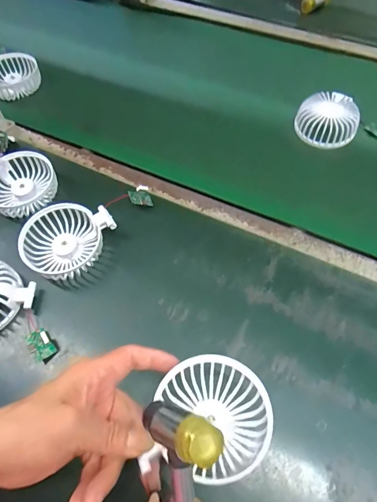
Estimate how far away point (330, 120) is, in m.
0.498
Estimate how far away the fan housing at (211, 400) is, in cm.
27.7
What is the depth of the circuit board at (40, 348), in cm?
35.9
